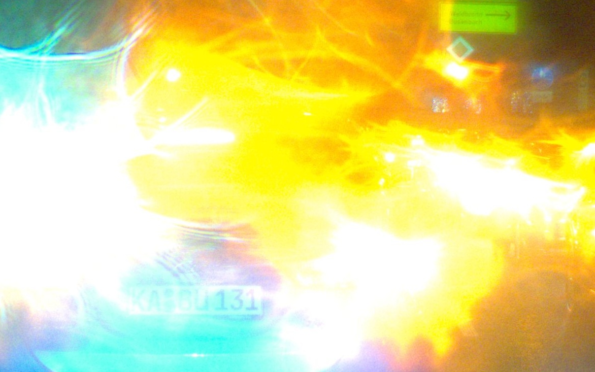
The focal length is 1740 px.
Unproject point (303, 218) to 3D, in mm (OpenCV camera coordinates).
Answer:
(21, 114, 6135)

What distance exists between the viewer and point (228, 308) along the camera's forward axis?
609cm

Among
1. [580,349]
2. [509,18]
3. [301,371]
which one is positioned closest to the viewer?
[301,371]

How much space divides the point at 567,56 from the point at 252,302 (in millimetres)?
40958

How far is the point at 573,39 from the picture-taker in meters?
49.9

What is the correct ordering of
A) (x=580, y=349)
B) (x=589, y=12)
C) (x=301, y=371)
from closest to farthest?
(x=301, y=371) → (x=580, y=349) → (x=589, y=12)

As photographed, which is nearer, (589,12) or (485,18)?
(589,12)

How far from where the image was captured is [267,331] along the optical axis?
6106mm

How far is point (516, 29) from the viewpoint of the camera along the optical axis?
1974 inches

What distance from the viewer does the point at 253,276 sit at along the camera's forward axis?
613cm

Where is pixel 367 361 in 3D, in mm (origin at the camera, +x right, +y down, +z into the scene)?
(247, 610, 6115)

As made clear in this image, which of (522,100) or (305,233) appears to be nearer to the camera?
(305,233)

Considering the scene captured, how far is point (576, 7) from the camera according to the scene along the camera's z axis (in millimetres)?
49927

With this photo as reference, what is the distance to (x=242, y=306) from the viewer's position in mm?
6109

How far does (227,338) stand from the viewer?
6.11 meters

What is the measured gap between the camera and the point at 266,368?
6.13m

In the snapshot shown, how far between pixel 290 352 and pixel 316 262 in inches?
12.9

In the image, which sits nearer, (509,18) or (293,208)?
(293,208)

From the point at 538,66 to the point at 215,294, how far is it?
40774mm

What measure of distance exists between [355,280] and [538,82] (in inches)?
1603

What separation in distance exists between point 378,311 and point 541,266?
13140 mm

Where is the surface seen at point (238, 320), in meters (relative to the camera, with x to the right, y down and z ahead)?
(-0.20, 0.47, 6.09)

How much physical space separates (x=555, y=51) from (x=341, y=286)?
134 feet
